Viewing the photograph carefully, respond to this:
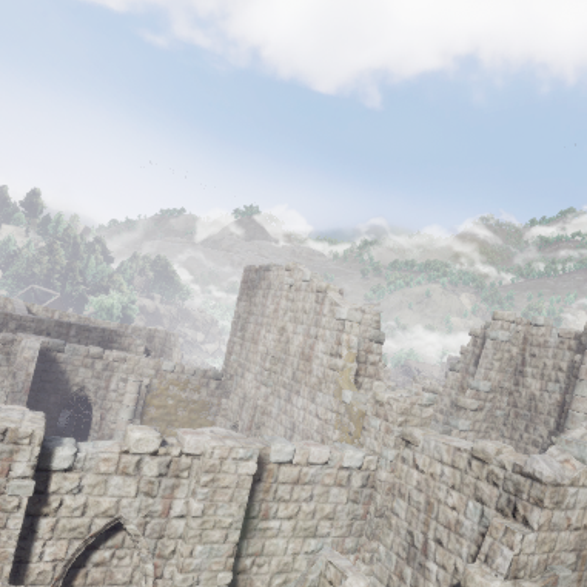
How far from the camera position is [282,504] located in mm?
12520

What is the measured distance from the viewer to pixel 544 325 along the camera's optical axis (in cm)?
2107

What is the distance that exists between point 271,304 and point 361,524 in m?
11.8

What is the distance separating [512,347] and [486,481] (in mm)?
12539

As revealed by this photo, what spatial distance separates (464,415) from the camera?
21.3m

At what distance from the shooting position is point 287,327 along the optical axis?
2219 centimetres

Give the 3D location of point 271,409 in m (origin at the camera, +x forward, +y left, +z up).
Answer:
(21.58, 0.89, -5.23)

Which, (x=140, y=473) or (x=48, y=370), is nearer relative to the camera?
(x=140, y=473)

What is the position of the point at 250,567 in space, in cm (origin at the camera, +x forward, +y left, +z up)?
(1217, 107, -702)

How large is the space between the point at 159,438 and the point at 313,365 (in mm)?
9046

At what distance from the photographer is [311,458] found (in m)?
12.8

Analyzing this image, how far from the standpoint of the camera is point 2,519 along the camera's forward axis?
957cm

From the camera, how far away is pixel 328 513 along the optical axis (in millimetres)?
13139

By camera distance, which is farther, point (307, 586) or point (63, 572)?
point (63, 572)

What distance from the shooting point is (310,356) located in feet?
64.6

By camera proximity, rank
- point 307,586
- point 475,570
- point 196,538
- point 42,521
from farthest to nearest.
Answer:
point 196,538 > point 42,521 > point 475,570 > point 307,586

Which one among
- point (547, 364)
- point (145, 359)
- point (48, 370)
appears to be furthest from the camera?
point (145, 359)

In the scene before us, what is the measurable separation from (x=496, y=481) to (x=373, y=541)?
181 inches

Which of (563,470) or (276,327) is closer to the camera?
(563,470)

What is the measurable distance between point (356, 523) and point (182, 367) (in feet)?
47.5

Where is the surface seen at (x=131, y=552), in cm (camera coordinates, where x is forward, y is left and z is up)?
(1120, 368, -600)

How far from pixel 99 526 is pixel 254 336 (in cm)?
1506

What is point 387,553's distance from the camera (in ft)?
43.1
